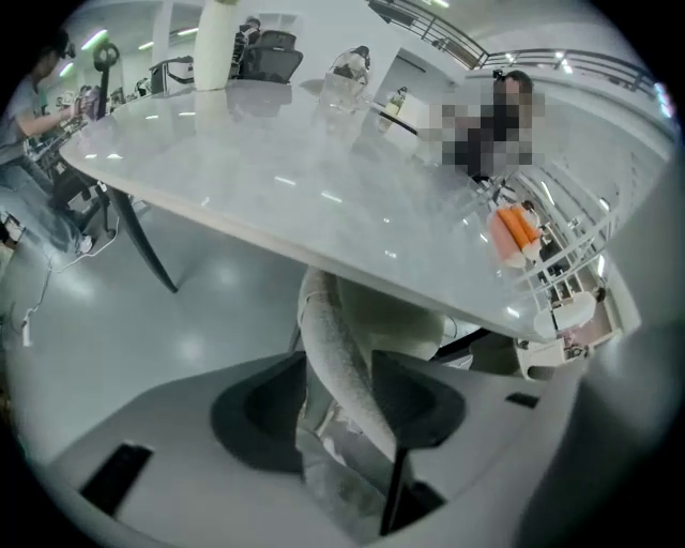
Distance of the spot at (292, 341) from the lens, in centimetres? 71.5
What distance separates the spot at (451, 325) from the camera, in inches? 43.4
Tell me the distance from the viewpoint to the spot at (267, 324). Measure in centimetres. 70.8
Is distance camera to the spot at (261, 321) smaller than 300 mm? No.
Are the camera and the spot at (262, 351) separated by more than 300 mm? Yes.
